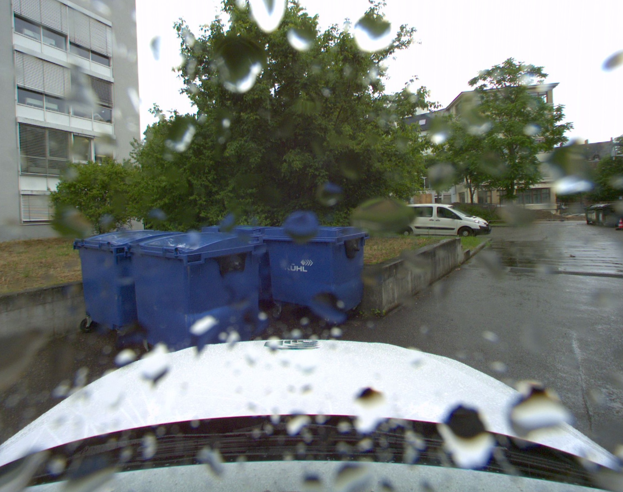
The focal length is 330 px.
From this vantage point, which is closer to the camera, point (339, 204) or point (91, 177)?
point (339, 204)

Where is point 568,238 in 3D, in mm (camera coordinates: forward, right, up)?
(15910, 11621, 417)

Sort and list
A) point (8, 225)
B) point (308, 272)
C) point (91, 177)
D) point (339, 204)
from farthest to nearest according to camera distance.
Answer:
point (8, 225), point (91, 177), point (339, 204), point (308, 272)

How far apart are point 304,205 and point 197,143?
3.24m

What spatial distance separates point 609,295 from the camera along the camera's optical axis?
6.09 meters

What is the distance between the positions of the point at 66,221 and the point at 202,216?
7.77 meters

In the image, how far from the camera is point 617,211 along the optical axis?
21421 mm

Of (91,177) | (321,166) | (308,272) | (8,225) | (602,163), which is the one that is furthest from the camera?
(602,163)

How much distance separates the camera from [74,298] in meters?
4.20

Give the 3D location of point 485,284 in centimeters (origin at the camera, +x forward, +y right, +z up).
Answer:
(710, 352, -75)

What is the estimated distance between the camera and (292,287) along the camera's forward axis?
178 inches

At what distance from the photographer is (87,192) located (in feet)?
36.6

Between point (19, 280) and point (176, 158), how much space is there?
14.7 feet

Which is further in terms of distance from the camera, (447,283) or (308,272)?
(447,283)

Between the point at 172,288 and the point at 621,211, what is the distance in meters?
27.3

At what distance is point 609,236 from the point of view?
15.9m

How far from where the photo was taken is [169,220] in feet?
29.9

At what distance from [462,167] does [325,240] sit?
33.0 metres

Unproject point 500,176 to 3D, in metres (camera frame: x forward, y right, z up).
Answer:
(34.28, 18.98, 7.07)

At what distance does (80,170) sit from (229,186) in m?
7.15

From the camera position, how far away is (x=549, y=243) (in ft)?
46.2

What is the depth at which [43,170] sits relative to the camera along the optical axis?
1374 cm

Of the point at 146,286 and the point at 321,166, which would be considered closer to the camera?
the point at 146,286
